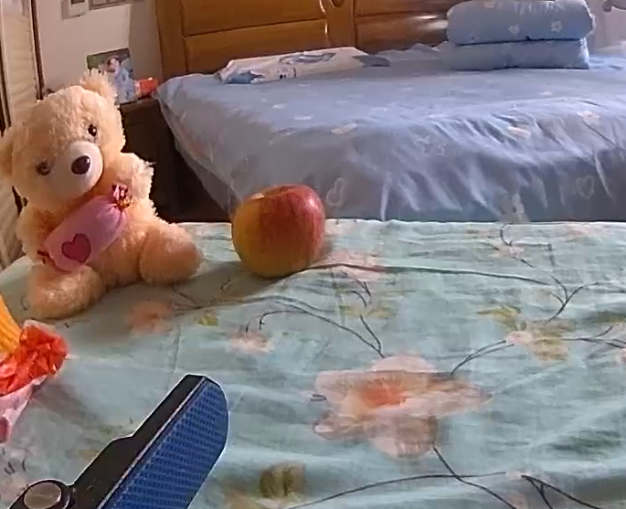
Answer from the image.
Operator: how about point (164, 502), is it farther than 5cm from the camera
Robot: Yes
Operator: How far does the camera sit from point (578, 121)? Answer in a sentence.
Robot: That's 80cm.
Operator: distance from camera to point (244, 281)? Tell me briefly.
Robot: About 54cm.
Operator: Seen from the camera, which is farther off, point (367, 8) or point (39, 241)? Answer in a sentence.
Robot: I'd go with point (367, 8).
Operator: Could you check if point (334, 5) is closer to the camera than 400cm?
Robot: Yes
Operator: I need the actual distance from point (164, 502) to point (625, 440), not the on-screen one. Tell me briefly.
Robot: ~26cm
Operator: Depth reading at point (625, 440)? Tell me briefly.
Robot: Roughly 26cm.
